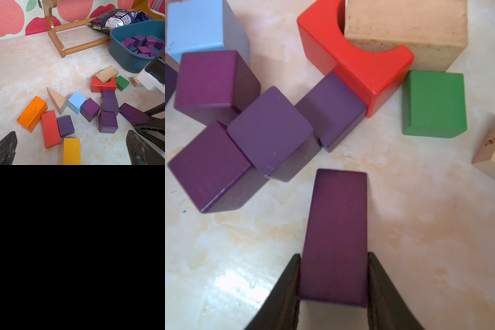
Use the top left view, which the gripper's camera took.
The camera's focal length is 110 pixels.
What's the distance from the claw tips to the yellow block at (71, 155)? About 11.7 centimetres from the yellow block at (71, 155).
